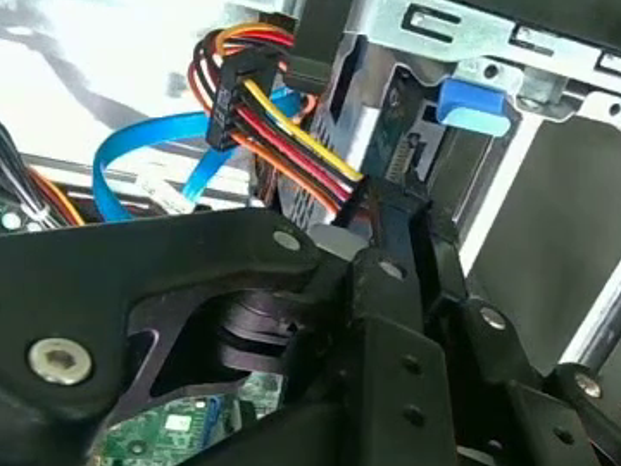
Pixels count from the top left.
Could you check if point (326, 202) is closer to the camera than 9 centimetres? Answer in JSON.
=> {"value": false}
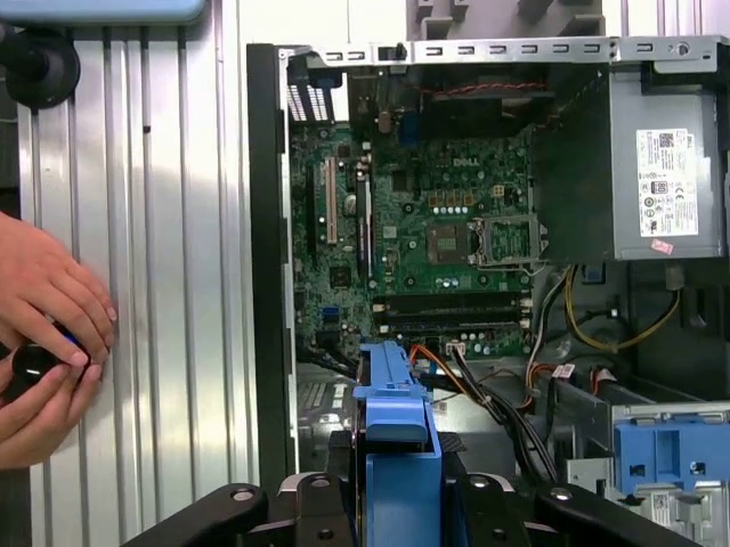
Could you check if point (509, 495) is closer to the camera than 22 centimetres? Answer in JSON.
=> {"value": true}
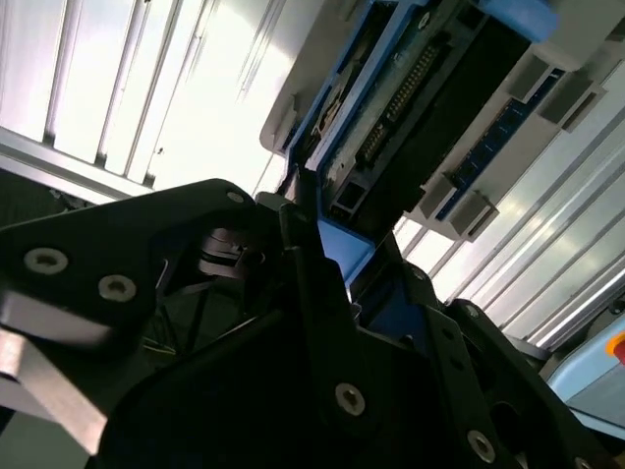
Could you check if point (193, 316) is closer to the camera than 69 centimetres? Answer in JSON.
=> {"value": false}
